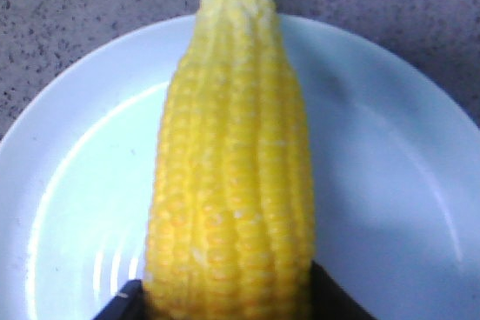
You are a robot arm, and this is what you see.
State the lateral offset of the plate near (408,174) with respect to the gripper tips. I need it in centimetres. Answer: Right 5.7 centimetres
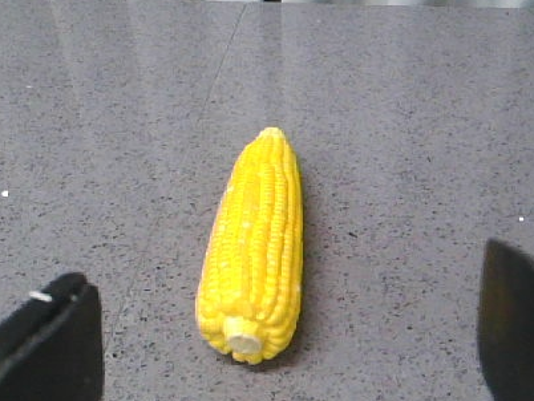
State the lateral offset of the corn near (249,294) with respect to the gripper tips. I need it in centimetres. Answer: Left 1.9 centimetres
